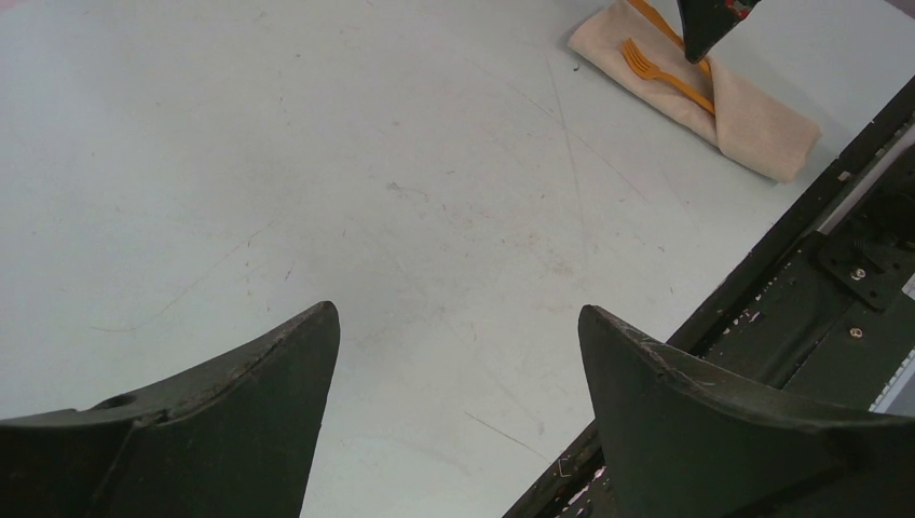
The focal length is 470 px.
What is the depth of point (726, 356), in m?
0.39
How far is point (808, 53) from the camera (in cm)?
51.5
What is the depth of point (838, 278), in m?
0.41
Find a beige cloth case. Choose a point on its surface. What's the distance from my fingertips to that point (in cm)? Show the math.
Where the fingertips would meet: pixel (455, 316), depth ≈ 14.9 cm
Beige cloth case: pixel (764, 135), depth ≈ 44.5 cm
Ahead = object depth - fingertip depth = 44.5 - 14.9 = 29.6 cm
Right of the fingertips ≈ 29.6 cm
Down from the fingertips ≈ -14.0 cm
Straight-line distance = sqrt(ahead^2 + right^2 + down^2) = sqrt(29.6^2 + 29.6^2 + (-14.0)^2) = 44.1 cm
